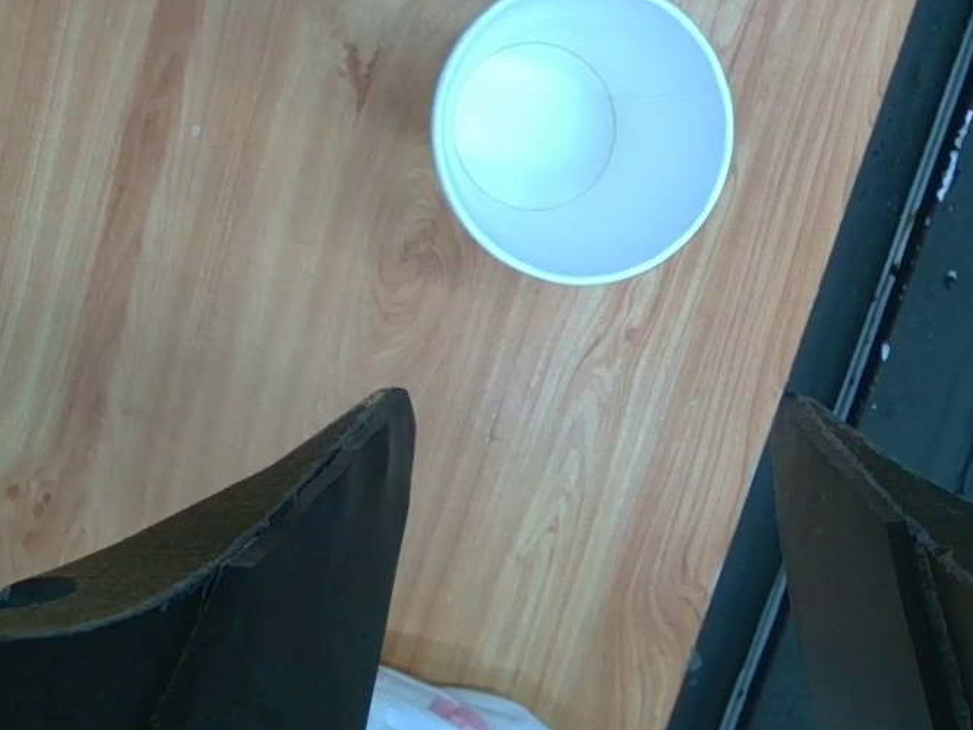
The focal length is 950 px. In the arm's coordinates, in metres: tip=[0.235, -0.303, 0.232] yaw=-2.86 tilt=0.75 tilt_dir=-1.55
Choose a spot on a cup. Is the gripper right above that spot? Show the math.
Cup: pixel (584, 132)
Where the gripper would land: (461, 259)
Offset right in the image: about 0.046 m
Offset up in the image: about 0.048 m
Image right, in the arm's axes = (cos(yaw), sin(yaw)) = (cos(-2.86), sin(-2.86)) = (-0.961, -0.278)
Image up, in the arm's axes = (-sin(yaw), cos(yaw)) = (0.278, -0.961)
Move = offset right * image right + offset up * image up = 0.046 * (-0.961, -0.278) + 0.048 * (0.278, -0.961) = (-0.031, -0.059) m
Goal = tip + move = (0.235, -0.303) + (-0.031, -0.059) = (0.204, -0.362) m
Length of the move = sqrt((-0.031)^2 + (-0.059)^2) = 0.067 m
Lined up (within 0.02 m)? 0.067 >= 0.02, so no
